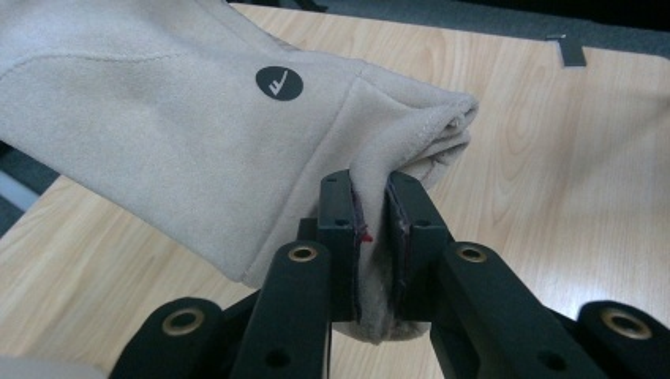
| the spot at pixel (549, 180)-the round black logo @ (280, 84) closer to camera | The round black logo @ (280, 84). |
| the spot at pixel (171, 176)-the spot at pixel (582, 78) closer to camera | The spot at pixel (171, 176). |
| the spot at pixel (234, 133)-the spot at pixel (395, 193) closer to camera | The spot at pixel (395, 193). |
